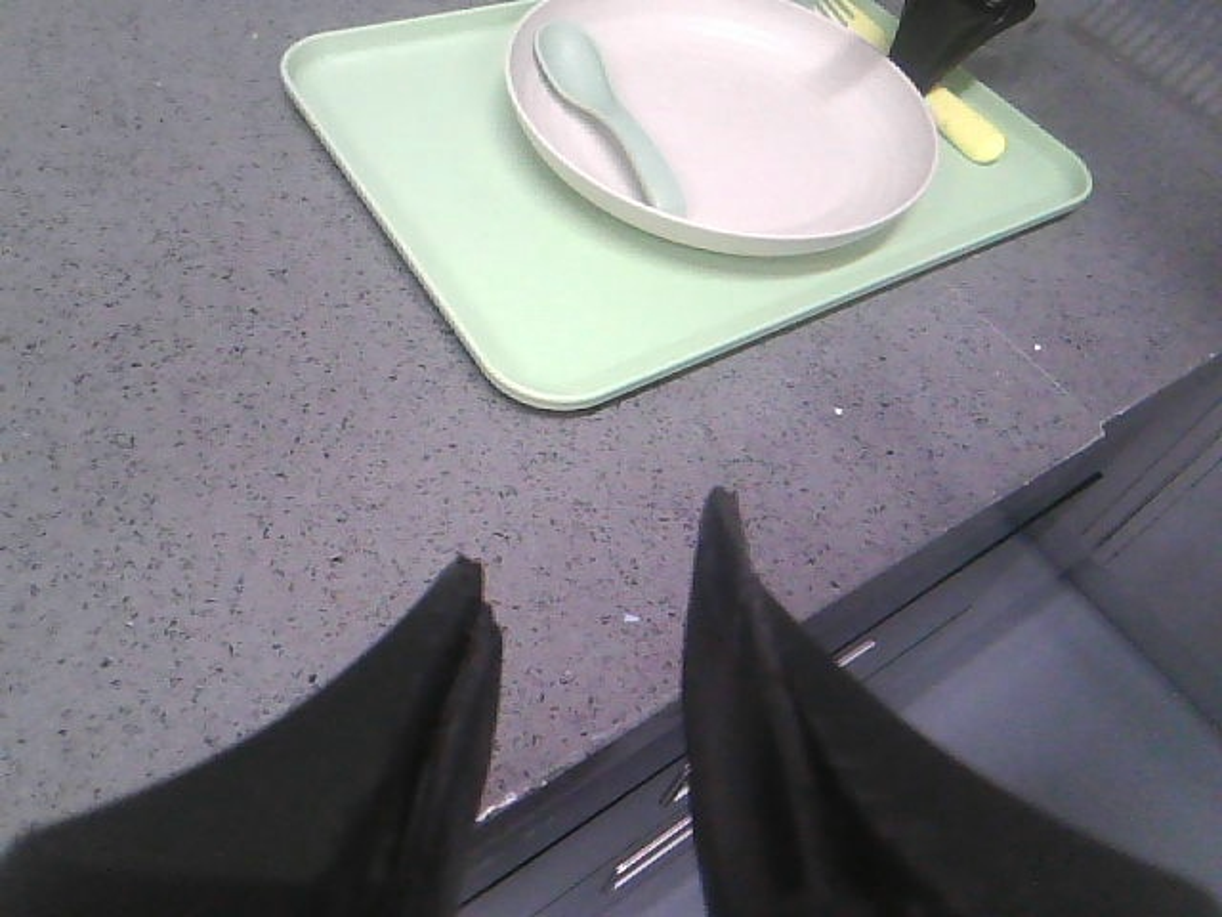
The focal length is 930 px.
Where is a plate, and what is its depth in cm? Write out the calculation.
Position in the image: (795, 138)
Edge pixels: (522, 127), (934, 127)
Apparent size = 934 - 522 = 412 px
True size ≈ 21.7 cm
Distance = focal length * true size / apparent size = 930 * 21.7 / 412 = 49.0 cm
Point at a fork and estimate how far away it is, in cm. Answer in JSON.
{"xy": [974, 134], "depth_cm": 53.7}
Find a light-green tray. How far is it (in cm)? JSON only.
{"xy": [575, 306], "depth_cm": 40.5}
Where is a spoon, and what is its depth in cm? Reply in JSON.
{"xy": [566, 52], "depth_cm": 49.2}
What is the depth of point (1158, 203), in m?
0.533
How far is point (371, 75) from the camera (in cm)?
48.4
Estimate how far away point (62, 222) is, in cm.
39.0
